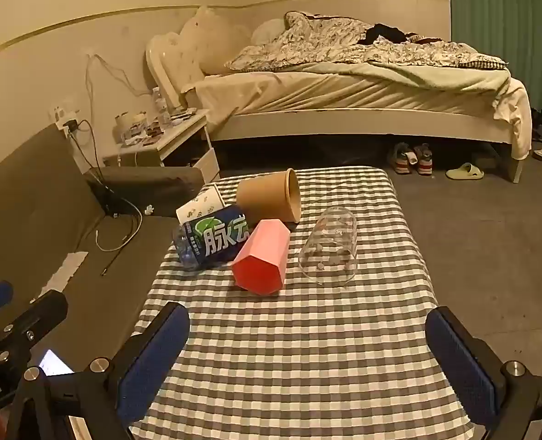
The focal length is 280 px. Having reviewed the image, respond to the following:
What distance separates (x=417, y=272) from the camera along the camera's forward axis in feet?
1.092

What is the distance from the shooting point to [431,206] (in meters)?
1.183

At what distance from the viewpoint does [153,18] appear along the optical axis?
4.346 feet

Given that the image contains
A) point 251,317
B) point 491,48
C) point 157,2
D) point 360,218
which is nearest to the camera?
point 251,317

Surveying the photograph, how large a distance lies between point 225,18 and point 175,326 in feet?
9.003

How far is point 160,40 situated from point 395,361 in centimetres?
181.6

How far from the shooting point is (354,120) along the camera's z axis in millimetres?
1306

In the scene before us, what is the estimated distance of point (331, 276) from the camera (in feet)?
1.188

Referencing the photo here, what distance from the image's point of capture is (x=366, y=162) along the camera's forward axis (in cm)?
161.4

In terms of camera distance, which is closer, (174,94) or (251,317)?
(251,317)

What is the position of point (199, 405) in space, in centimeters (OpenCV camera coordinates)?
(-8.3, 19.7, 25.1)

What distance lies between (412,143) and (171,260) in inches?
59.06

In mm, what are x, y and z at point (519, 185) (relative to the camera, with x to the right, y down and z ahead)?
(1425, -212, 1169)

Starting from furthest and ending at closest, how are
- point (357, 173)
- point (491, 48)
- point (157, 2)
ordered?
1. point (491, 48)
2. point (157, 2)
3. point (357, 173)

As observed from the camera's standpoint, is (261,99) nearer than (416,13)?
Yes

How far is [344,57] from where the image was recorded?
1262 millimetres

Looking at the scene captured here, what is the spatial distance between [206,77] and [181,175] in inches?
42.02

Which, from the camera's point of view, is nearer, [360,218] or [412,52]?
[360,218]

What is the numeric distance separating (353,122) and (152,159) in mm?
962

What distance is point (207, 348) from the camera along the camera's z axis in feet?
1.015

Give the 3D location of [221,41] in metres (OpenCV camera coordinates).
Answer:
(-0.434, -1.412, 1.913)

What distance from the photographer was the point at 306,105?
1350 mm

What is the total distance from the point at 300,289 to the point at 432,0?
2.927 metres
